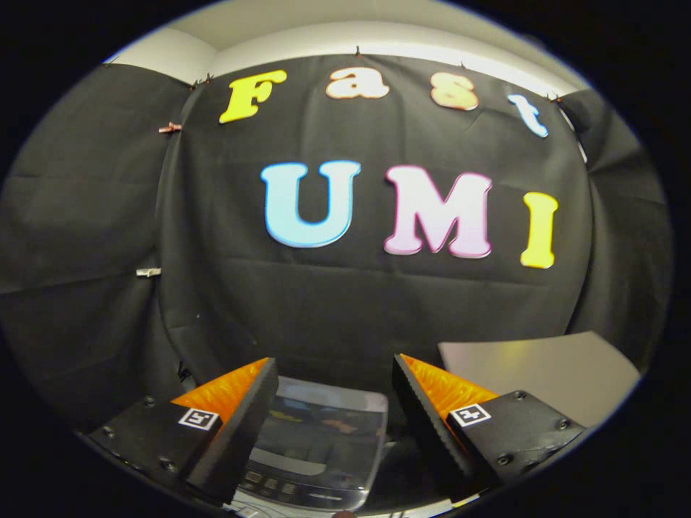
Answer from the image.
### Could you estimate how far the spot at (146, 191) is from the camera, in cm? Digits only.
66.7

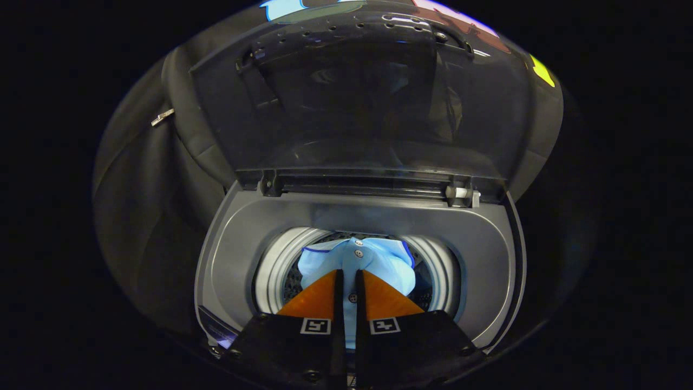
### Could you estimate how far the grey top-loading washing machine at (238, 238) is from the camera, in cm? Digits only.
20.8

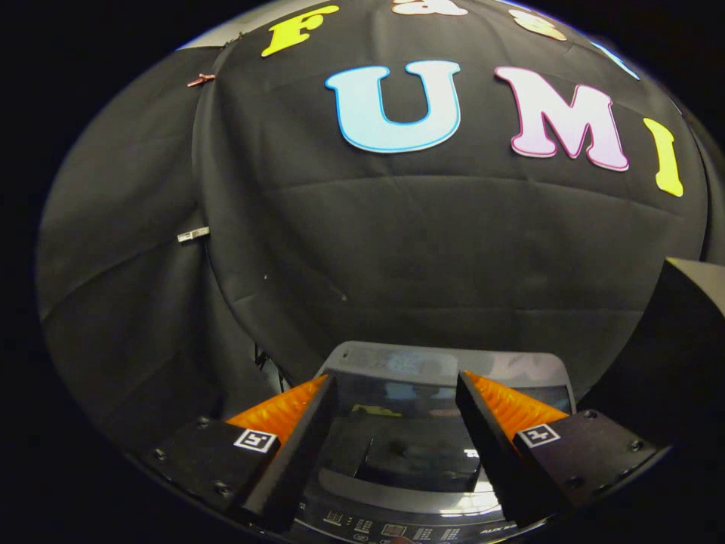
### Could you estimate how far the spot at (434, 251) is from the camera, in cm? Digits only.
58.1

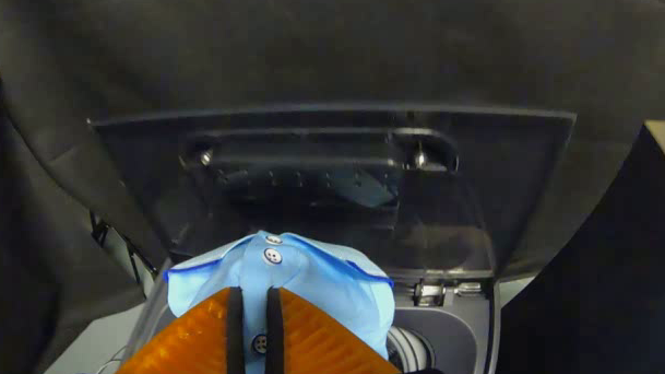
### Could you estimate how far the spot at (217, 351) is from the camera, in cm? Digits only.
9.8

